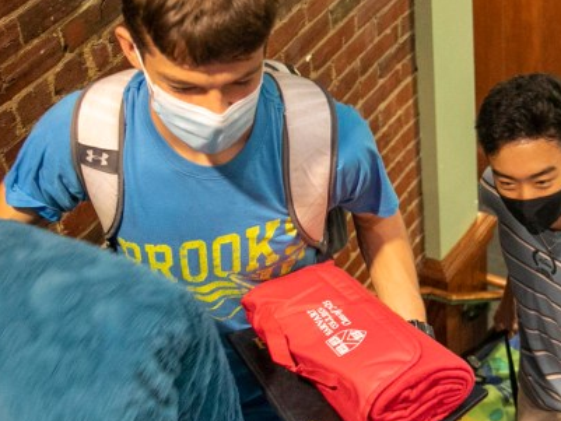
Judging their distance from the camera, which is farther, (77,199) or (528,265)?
(528,265)

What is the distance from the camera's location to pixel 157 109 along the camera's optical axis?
225 centimetres

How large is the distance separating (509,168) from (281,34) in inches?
35.0

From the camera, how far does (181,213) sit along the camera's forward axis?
93.8 inches

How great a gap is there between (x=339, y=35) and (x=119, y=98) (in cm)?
149

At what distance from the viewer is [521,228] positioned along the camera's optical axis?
303 centimetres

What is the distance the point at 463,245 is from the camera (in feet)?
15.4

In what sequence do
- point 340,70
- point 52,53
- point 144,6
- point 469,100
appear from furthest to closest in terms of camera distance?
point 469,100 > point 340,70 > point 52,53 > point 144,6

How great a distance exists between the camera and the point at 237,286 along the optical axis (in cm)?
250

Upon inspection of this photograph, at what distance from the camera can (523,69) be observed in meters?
6.97

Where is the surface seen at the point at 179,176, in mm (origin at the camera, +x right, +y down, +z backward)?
(-183, -60, -2359)

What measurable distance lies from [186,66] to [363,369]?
65cm

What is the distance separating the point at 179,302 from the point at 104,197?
3.36ft

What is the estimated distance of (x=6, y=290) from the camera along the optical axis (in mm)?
1384

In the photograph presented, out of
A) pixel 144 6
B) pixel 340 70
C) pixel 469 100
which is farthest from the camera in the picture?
pixel 469 100

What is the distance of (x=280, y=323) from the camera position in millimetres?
2360

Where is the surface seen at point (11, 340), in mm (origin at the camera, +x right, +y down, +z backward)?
(-280, 139, -1347)

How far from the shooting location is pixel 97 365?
51.7 inches

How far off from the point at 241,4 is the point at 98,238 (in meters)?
1.17

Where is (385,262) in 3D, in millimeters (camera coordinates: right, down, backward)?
(219, 108, -2582)

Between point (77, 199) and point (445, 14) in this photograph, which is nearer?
point (77, 199)

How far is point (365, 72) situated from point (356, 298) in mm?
1613

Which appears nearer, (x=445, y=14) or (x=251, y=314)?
(x=251, y=314)
